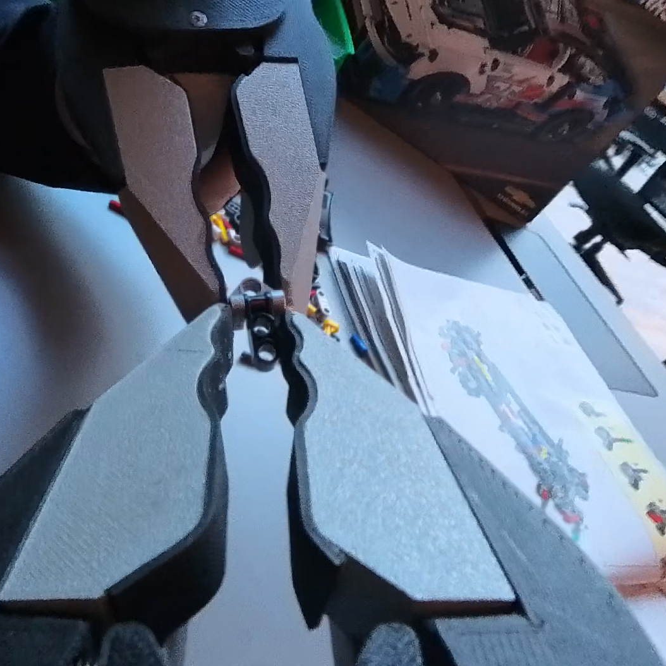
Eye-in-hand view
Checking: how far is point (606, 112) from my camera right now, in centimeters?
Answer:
That's 63.8 cm.
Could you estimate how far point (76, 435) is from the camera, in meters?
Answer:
Roughly 0.082 m from the viewpoint.
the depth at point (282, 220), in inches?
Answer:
Somewhere near 6.5 in.
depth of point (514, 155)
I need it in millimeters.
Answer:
680 mm, roughly.
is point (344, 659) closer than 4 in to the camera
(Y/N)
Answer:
N
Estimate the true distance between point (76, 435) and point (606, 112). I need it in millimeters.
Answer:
About 700 mm apart.
